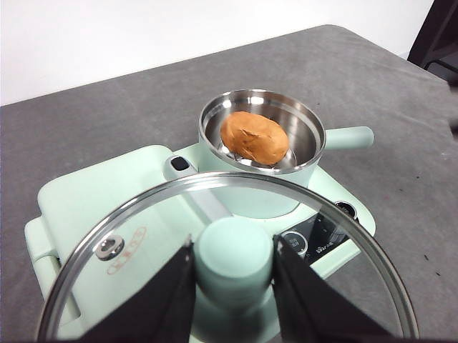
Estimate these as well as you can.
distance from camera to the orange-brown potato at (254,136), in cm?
I'd say 39.4 cm.
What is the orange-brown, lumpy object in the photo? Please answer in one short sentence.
It appears to be a potato.
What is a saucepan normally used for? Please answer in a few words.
Cooking or heating food.
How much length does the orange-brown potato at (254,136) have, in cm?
My estimate is 9.0 cm.
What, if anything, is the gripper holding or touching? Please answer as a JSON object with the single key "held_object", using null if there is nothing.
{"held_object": "transparent lid with a pale green knob"}
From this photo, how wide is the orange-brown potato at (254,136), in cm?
Around 6.1 cm, I'd say.
